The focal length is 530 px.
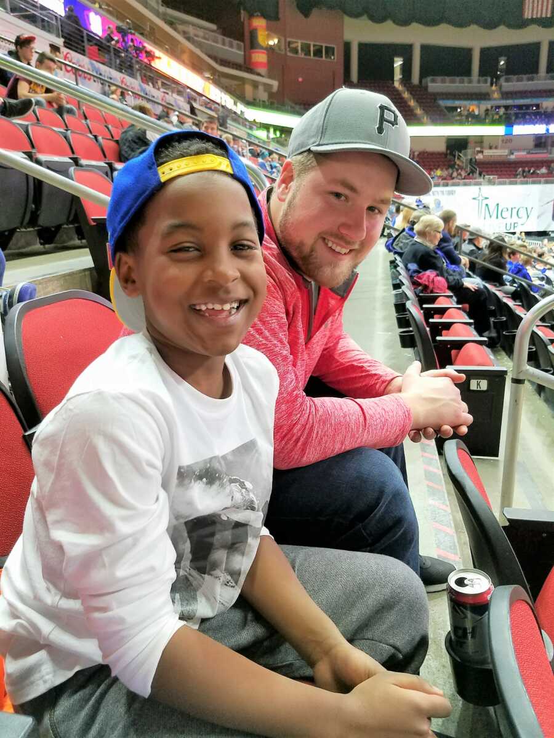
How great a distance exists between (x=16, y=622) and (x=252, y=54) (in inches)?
982

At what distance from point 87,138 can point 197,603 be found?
165 inches

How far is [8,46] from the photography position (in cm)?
760

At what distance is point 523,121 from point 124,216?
82.8ft

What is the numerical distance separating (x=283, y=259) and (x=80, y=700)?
0.77 m

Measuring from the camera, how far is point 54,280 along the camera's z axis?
220 cm

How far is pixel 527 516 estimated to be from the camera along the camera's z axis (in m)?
1.07

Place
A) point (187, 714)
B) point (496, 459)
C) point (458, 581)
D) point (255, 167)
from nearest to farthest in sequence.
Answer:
point (187, 714)
point (458, 581)
point (255, 167)
point (496, 459)

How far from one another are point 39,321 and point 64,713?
659 millimetres

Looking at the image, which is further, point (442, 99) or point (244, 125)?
point (442, 99)

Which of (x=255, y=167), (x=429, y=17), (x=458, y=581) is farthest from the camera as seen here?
(x=429, y=17)

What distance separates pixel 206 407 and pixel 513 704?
441mm

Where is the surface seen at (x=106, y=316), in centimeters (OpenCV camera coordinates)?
(-39, -12, 121)

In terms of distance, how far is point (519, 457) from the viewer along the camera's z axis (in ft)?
8.96

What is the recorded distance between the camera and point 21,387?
0.92m

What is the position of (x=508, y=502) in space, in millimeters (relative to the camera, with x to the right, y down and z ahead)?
(759, 438, 1751)

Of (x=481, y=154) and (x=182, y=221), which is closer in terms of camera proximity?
(x=182, y=221)

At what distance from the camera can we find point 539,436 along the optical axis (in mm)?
3020

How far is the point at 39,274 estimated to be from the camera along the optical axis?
2.21 metres

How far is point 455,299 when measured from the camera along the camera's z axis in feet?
15.1

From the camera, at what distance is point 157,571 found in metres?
0.57

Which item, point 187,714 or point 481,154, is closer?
point 187,714

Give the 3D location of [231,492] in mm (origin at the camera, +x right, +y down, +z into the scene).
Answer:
(-61, 165, 711)
